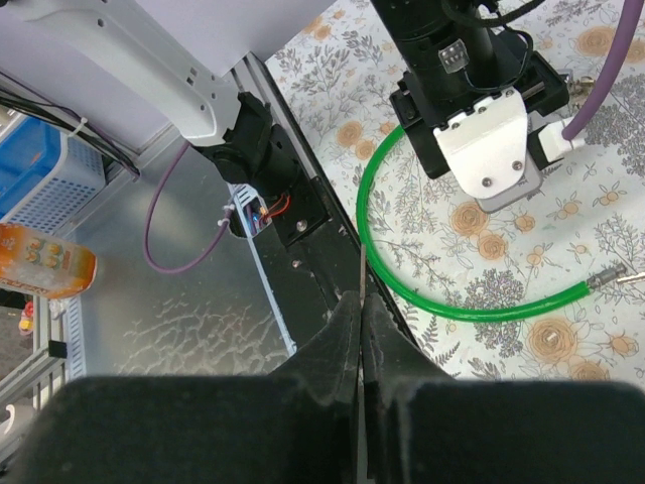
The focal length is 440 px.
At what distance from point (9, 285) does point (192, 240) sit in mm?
286

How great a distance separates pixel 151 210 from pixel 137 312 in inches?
6.07

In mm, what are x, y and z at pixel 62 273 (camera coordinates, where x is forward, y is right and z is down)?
(722, -405, 50)

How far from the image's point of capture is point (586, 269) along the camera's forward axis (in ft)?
1.21

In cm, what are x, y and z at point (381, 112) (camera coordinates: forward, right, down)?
(56.7, 7.8, -16.9)

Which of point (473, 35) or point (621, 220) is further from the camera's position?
point (621, 220)

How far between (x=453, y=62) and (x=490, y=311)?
0.742ft

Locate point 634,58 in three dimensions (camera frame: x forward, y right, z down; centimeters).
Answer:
(41.2, 31.7, -18.7)

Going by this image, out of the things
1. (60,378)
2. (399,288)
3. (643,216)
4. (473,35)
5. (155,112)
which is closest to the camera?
(473,35)

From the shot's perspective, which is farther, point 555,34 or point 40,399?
point 40,399

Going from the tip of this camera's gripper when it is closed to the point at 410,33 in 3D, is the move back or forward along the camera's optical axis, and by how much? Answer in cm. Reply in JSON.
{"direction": "forward", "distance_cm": 12.0}

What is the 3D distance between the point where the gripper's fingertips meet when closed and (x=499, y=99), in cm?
20.7

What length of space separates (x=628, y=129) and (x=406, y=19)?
27.8 centimetres

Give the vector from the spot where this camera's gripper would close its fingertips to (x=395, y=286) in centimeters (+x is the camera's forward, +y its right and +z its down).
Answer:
(30.6, 6.3, 2.7)

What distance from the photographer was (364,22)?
650 mm

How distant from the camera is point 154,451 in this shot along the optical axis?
3.2 centimetres

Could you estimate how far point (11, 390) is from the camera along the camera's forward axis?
2.427 ft

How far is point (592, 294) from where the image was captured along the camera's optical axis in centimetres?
35.9

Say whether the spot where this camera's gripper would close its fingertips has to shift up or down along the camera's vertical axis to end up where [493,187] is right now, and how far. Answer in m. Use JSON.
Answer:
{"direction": "up", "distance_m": 0.055}

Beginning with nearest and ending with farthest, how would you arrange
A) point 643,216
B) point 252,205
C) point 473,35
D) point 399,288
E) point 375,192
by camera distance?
1. point 473,35
2. point 643,216
3. point 399,288
4. point 375,192
5. point 252,205

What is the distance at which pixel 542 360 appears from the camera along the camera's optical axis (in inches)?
14.24

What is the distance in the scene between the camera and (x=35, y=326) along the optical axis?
2.661 ft

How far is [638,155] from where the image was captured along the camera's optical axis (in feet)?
1.24

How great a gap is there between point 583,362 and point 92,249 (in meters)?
0.78

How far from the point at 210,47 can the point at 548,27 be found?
535 mm

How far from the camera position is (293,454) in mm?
37

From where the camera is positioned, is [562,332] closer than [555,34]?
Yes
